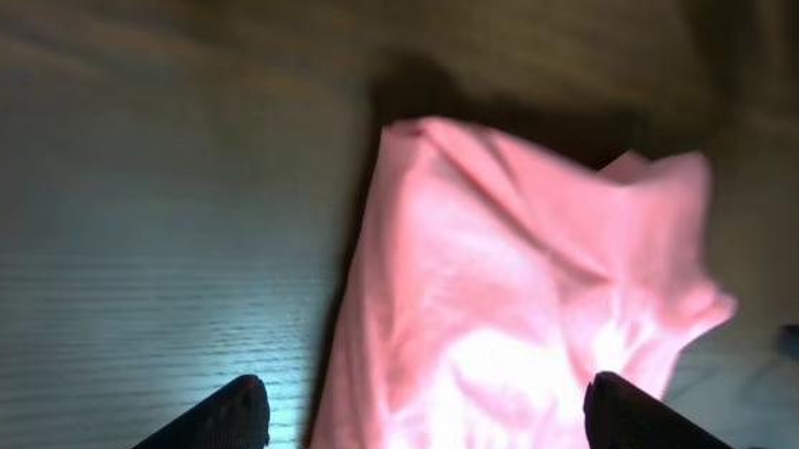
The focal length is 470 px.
Operator: Are my fingertips within 200 millimeters of the pink cloth at pixel (531, 284)? Yes or no?
Robot: Yes
